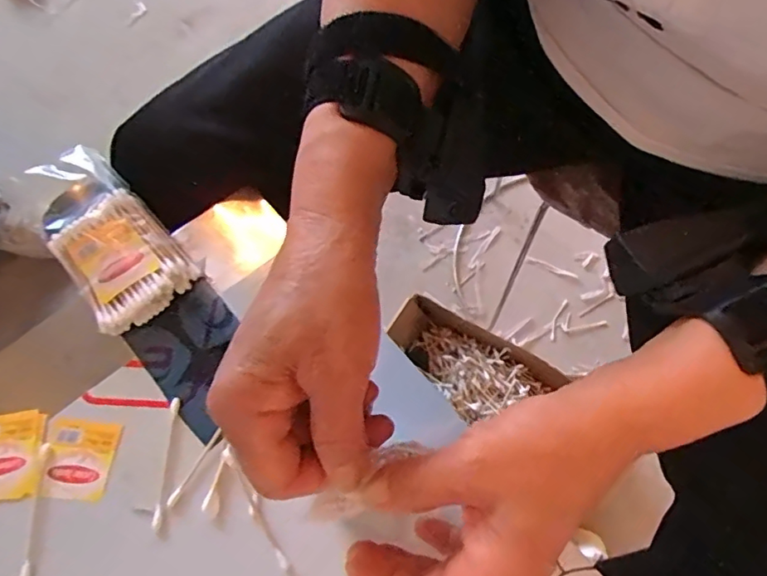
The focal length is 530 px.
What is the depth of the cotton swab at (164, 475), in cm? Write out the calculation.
Endpoints: (177, 397), (156, 534)
Actual size ≈ 8.0 cm
Size in the image = √((177 − 156)² + (534 − 397)²) = 139 px
Depth = focal length × actual size ÷ size in the image = 530 × 8.0 ÷ 139 = 30.5 cm
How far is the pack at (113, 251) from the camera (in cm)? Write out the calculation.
Endpoints: (60, 155), (160, 313)
Actual size ≈ 12.2 cm
Size in the image = √((160 − 60)² + (313 − 155)²) = 187 px
Depth = focal length × actual size ÷ size in the image = 530 × 12.2 ÷ 187 = 34.6 cm
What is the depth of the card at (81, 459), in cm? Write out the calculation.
Endpoints: (87, 420), (75, 500)
Actual size ≈ 4.7 cm
Size in the image = √((87 − 75)² + (500 − 420)²) = 81 px
Depth = focal length × actual size ÷ size in the image = 530 × 4.7 ÷ 81 = 30.8 cm
